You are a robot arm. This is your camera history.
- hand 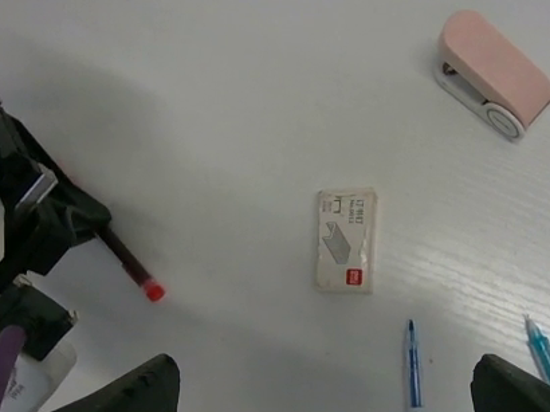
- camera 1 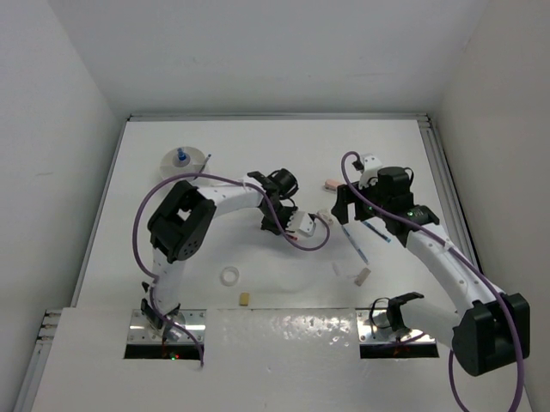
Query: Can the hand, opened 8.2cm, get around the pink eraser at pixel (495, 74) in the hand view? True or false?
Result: True
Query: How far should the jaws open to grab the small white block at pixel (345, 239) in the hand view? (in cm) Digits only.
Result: 2.9
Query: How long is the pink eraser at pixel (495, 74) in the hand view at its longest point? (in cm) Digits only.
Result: 6.2
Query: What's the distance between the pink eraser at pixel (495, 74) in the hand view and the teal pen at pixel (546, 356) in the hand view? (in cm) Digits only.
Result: 14.1
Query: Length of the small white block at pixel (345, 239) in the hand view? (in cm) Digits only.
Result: 5.4
